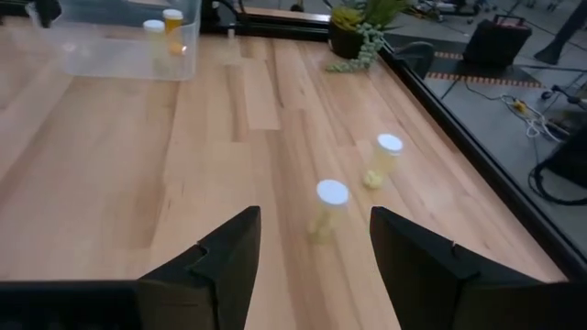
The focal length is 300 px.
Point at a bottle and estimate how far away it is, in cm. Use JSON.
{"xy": [388, 148], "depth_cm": 29.7}
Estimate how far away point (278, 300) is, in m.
0.234
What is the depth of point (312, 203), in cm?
31.1
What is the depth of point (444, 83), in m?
2.836
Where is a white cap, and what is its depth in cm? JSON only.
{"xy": [333, 191], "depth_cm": 24.2}
